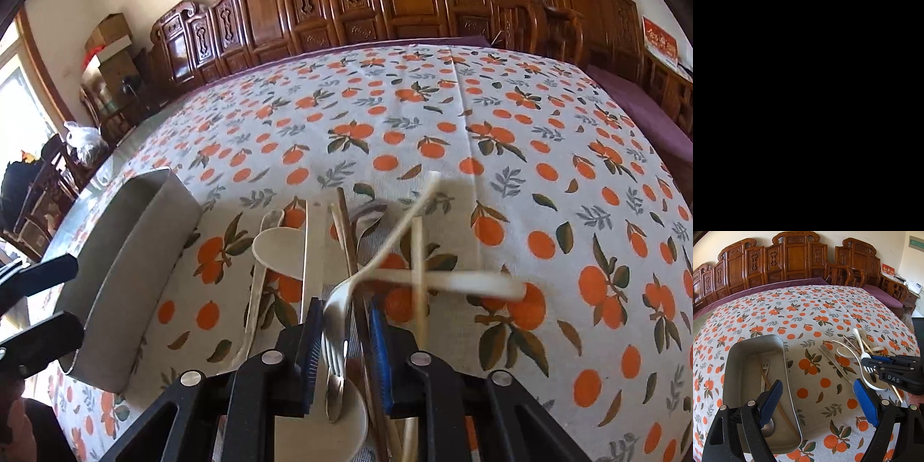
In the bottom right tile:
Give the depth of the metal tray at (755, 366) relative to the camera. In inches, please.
roughly 8.8 in
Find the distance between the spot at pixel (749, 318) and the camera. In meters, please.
roughly 0.353 m
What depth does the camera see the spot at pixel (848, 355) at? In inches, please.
roughly 9.5 in
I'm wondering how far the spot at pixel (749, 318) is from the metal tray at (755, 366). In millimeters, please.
roughly 219 mm
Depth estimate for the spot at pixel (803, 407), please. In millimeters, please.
roughly 171 mm
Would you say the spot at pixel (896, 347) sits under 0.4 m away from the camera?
yes
